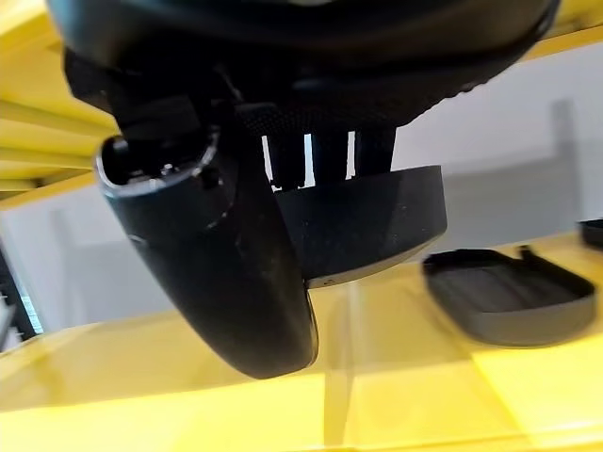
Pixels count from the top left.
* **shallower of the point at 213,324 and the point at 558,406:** The point at 213,324
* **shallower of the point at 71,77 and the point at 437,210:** The point at 71,77
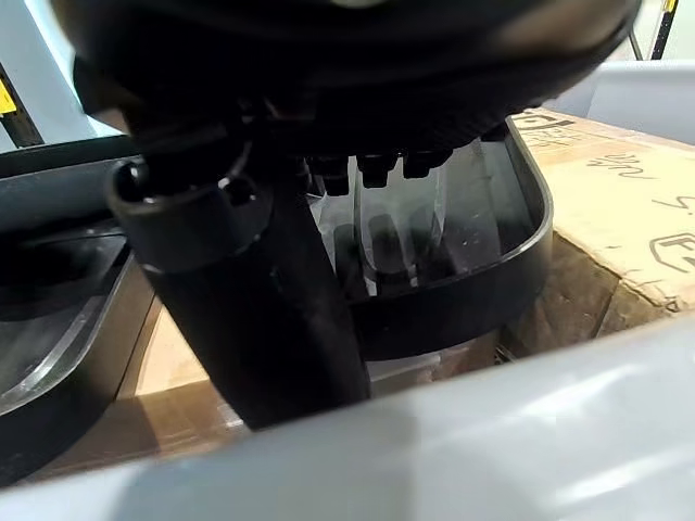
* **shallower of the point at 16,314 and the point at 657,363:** The point at 657,363
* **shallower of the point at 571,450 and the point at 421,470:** The point at 421,470
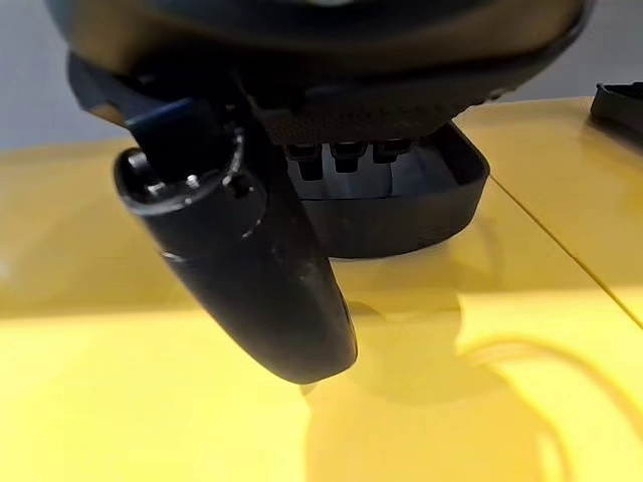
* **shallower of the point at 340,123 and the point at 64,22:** The point at 64,22
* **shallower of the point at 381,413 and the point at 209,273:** The point at 209,273
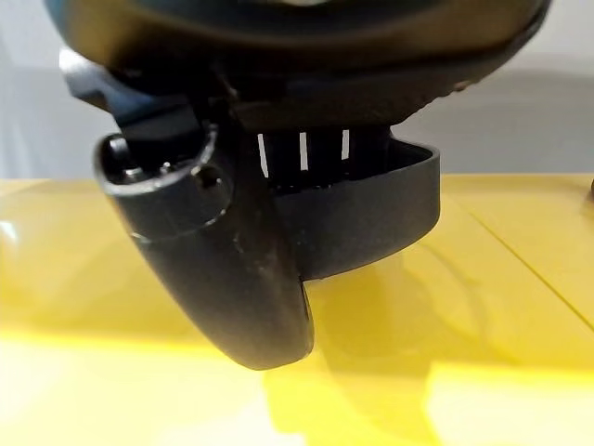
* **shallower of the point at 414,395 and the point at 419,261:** The point at 414,395
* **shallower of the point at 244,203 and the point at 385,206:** The point at 244,203
